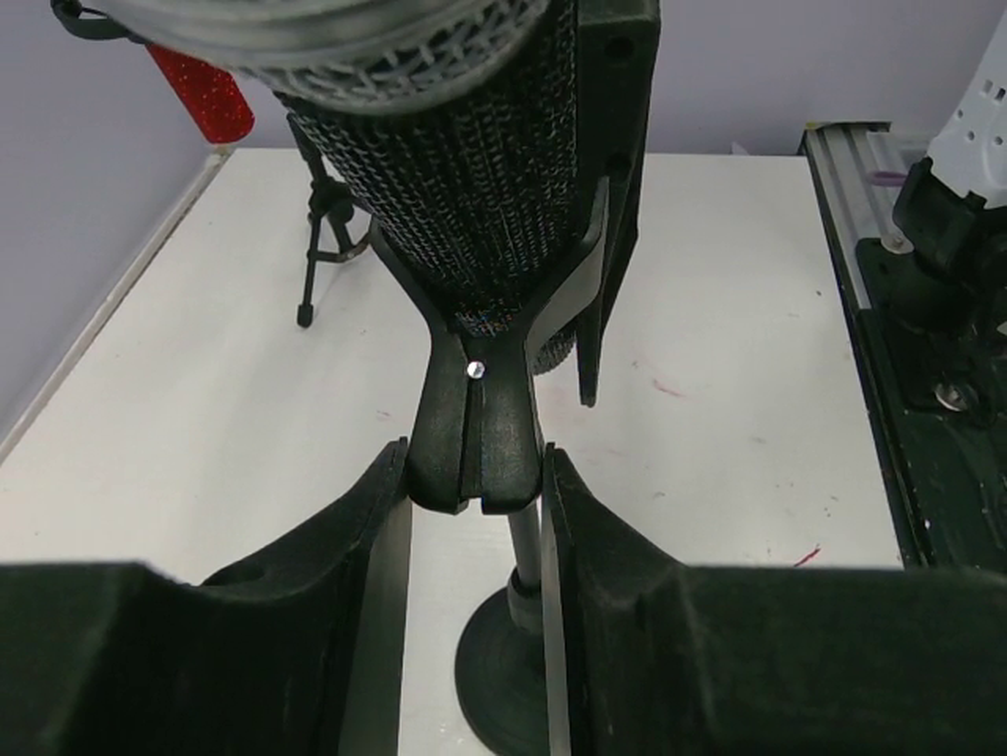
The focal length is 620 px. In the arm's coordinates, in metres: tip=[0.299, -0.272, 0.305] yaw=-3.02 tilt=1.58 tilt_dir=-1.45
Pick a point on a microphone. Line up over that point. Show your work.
Microphone: pixel (438, 103)
Spot straight below the gripper: (481, 463)
Offset right in the image ≈ 0.007 m, after correcting for the viewing angle (in raw pixels, the point is left of the landing spot)
Offset up in the image ≈ 0.000 m
Image right, in the arm's axes = (cos(yaw), sin(yaw)) = (cos(-3.02), sin(-3.02)) = (-0.993, -0.121)
Image up, in the arm's axes = (-sin(yaw), cos(yaw)) = (0.121, -0.993)
Move = offset right · image right + offset up · image up = 0.007 · (-0.993, -0.121) + 0.000 · (0.121, -0.993) = (-0.007, -0.001) m
Target = tip + move = (0.299, -0.272) + (-0.007, -0.001) = (0.292, -0.273) m
Length of the move = √((-0.007)² + (-0.001)²) = 0.007 m
Lined up already (within 0.02 m)? 0.007 < 0.02, so yes
